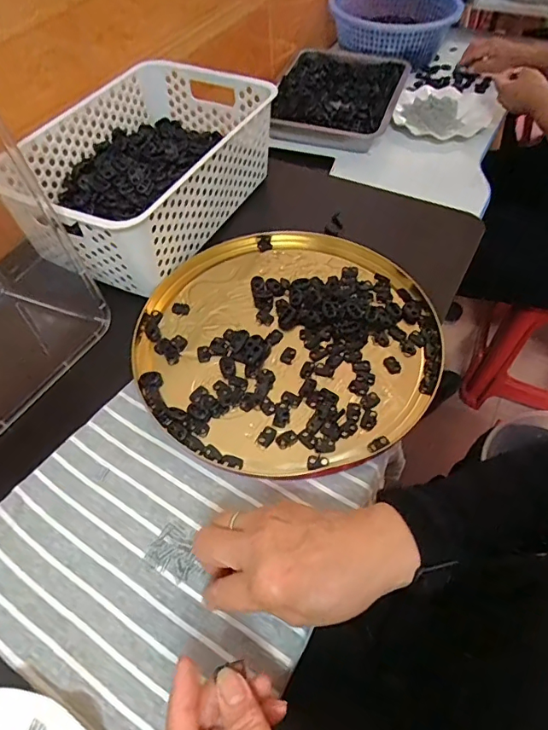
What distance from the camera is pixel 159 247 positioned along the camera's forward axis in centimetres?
49.6

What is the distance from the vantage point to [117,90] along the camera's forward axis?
0.620 m

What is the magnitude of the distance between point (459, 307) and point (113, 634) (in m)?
1.316

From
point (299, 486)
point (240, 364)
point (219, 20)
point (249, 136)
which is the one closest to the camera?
point (299, 486)

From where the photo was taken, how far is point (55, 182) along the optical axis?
0.577 m

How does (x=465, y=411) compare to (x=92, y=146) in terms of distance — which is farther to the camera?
(x=465, y=411)

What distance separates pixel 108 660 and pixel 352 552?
18.2cm

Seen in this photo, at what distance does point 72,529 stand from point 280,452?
17.7 cm

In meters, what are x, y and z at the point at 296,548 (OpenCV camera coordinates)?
(0.014, 0.115, 0.304)

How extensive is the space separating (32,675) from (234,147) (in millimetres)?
520

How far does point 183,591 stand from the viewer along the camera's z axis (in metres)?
0.355

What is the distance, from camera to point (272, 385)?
45.6 centimetres

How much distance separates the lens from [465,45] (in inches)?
43.77

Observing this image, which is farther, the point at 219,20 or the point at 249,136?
the point at 219,20

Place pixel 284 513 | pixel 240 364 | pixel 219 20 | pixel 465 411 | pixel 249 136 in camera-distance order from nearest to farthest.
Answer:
pixel 284 513 → pixel 240 364 → pixel 249 136 → pixel 219 20 → pixel 465 411

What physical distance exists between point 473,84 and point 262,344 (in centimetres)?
92.4

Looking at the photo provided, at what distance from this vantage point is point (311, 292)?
0.517 meters

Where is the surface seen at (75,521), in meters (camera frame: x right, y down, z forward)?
(-0.159, 0.125, 0.389)

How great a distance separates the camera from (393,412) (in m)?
0.435

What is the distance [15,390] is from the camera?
587 millimetres

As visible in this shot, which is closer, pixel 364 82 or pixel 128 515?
pixel 128 515

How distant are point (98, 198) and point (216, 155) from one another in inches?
6.14

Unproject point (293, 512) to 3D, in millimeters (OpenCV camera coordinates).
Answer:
(13, 99, 325)
